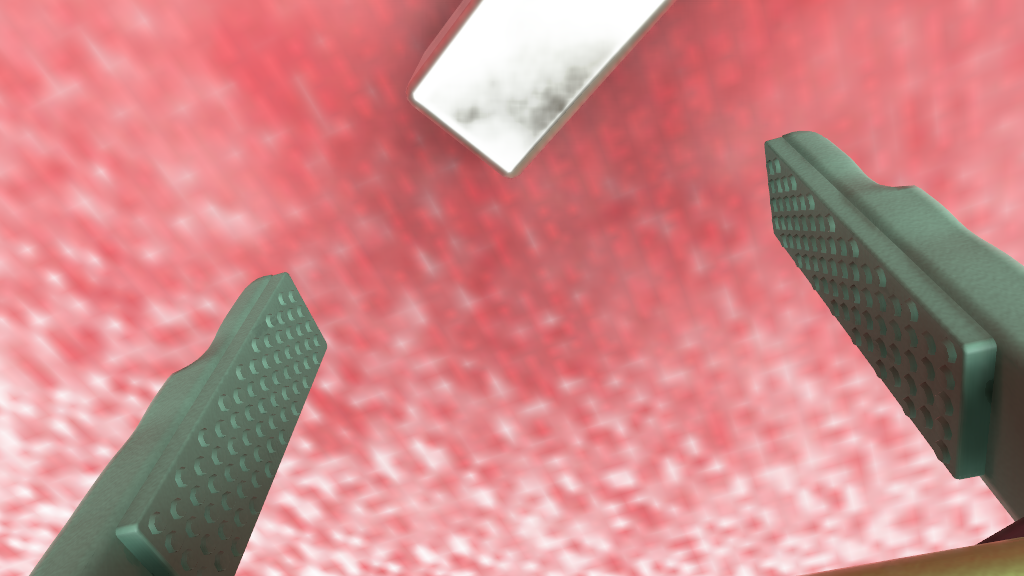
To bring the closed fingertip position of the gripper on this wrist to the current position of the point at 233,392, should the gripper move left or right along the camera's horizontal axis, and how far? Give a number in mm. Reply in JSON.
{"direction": "left", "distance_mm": 53}

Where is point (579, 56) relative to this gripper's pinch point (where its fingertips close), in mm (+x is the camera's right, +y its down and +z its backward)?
(10, -37, 17)

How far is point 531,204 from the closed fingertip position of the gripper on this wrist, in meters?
0.040

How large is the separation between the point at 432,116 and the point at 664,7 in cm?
4.9

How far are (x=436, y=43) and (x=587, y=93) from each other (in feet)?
0.108

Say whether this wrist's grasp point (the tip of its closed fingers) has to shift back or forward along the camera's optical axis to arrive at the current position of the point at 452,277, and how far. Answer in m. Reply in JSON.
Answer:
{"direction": "forward", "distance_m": 0.049}

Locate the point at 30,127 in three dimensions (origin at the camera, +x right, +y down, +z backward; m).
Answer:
(-0.125, -0.042, -0.172)

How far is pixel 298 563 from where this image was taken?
0.266 m

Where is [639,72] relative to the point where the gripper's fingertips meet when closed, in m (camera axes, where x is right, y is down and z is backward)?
(0.028, -0.046, -0.018)

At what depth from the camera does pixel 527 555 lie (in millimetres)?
263

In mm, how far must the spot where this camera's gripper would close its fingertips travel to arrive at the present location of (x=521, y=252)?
45

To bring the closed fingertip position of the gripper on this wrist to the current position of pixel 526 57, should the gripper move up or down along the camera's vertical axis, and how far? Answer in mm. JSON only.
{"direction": "up", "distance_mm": 37}

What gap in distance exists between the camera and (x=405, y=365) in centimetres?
21.3

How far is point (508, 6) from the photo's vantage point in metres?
0.124

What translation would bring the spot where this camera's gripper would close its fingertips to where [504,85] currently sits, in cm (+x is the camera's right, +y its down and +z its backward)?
(-0.5, -3.3, 1.4)

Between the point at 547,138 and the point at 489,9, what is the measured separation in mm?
28

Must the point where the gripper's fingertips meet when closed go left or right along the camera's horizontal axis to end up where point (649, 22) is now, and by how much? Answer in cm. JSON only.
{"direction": "right", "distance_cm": 2.3}

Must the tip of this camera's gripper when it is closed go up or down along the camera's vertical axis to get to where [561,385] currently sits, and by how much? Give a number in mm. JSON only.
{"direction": "down", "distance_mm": 40}

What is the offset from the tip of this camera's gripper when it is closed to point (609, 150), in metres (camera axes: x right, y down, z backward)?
(0.023, -0.028, -0.029)

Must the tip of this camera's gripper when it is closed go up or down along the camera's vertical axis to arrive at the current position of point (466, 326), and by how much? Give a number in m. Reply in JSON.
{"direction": "down", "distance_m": 0.020}
